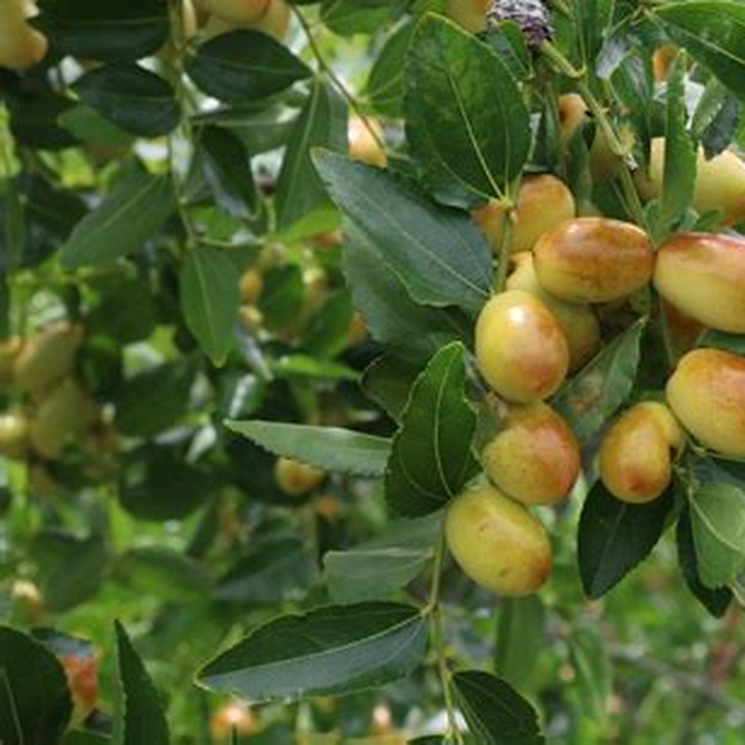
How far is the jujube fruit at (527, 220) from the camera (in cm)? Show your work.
Opposite edges: (487, 240), (568, 187)
True span ≈ 2.3 cm
Apparent span = √((568 − 487)² + (240 − 187)²) = 97 px
Focal length ≈ 2820 px
Depth = focal length × true span / apparent span = 2820 × 2.3 / 97 = 66.9 cm
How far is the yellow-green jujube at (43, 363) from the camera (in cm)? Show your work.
Opposite edges: (47, 327), (47, 389)
True span ≈ 2.0 cm
Apparent span = 389 − 327 = 62 px
Depth = focal length × true span / apparent span = 2820 × 2.0 / 62 = 91.0 cm
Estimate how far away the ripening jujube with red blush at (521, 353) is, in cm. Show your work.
Opposite edges: (521, 289), (521, 404)
True span ≈ 2.5 cm
Apparent span = 404 − 289 = 115 px
Depth = focal length × true span / apparent span = 2820 × 2.5 / 115 = 61.3 cm
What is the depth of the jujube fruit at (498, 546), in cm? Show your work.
Opposite edges: (446, 509), (547, 576)
True span ≈ 2.7 cm
Apparent span = √((547 − 446)² + (576 − 509)²) = 121 px
Depth = focal length × true span / apparent span = 2820 × 2.7 / 121 = 62.9 cm
